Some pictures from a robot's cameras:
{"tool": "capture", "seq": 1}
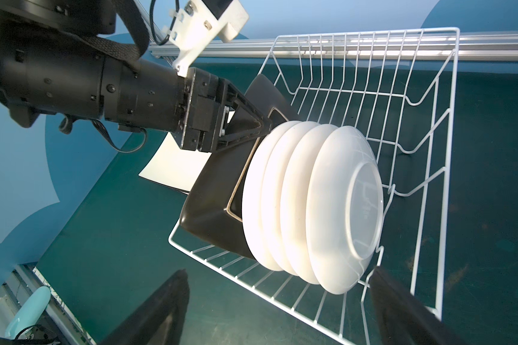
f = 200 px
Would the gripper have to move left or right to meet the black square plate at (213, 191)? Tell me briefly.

Hmm, left.

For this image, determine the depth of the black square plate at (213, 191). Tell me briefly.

Maybe 21.1 cm.

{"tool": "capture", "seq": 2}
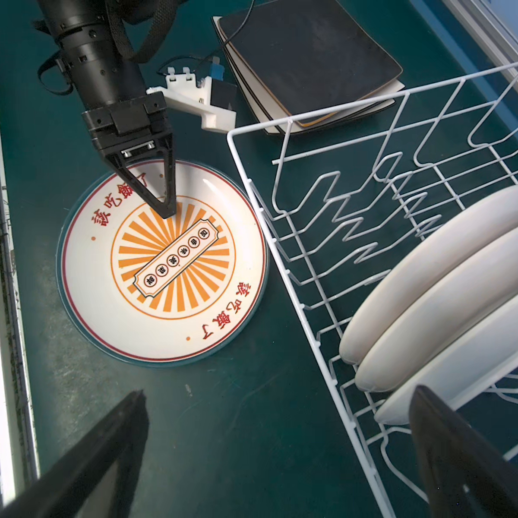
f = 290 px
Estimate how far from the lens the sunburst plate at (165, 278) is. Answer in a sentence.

Its depth is about 30.1 cm.

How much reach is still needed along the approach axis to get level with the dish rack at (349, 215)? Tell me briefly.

Around 26.9 cm forward.

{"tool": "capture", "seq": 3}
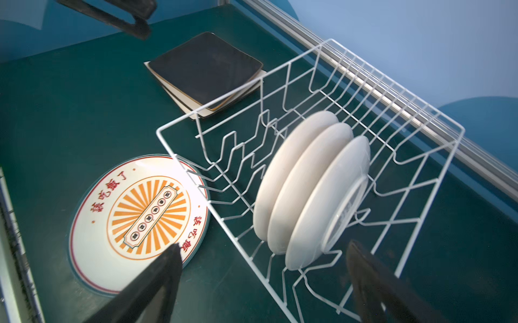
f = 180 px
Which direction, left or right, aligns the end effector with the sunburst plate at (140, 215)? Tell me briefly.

The sunburst plate at (140, 215)? left.

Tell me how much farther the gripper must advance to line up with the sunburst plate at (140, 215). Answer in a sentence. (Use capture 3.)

It's 15.3 cm.

